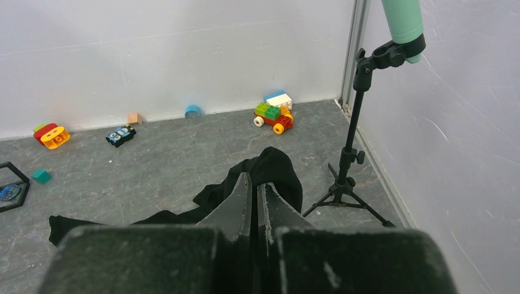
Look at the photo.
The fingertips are 0.351 m off the floor.
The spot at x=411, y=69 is 0.209 m above the floor.
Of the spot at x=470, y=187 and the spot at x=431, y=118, the spot at x=470, y=187 is lower.
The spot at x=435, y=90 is 0.214 m above the floor.
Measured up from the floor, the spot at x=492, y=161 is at 0.196 m.
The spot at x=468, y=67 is 0.272 m above the floor.
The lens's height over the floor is 0.467 m.
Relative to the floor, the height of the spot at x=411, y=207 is 0.000 m.
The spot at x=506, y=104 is 0.264 m above the floor.
